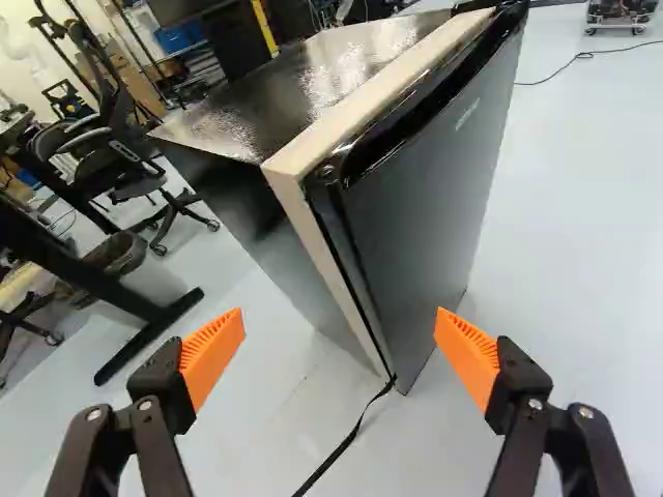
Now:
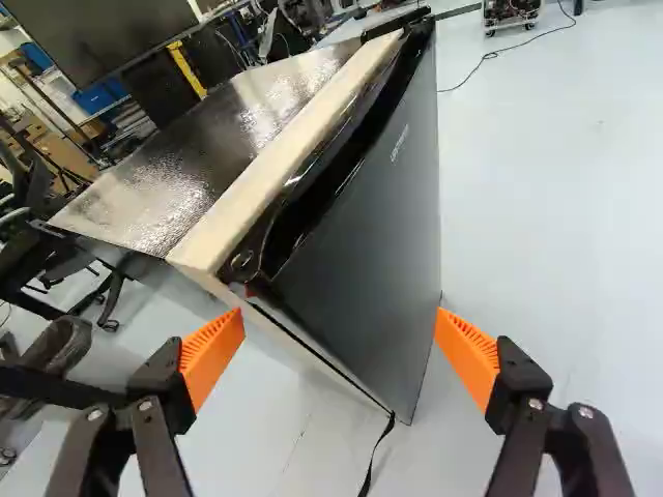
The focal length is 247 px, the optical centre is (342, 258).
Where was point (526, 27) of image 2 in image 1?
[633, 31]
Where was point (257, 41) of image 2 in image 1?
[337, 2]
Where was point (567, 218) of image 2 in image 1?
[621, 243]
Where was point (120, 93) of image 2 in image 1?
[198, 37]
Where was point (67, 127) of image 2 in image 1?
[146, 62]
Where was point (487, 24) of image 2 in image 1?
[589, 20]
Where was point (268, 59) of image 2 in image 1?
[345, 22]
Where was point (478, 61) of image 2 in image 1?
[569, 59]
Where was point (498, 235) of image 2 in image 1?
[542, 245]
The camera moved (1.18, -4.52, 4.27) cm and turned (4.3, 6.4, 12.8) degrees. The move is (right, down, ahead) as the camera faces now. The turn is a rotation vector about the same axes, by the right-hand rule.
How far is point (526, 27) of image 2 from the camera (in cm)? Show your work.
Same point in image 1: (633, 31)
Lens distortion: too large to triangulate
Depth by eye ≈ 220.5 cm
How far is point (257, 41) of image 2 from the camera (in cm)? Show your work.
Same point in image 1: (337, 2)
Lens distortion: too large to triangulate
Depth by eye ≈ 462.4 cm
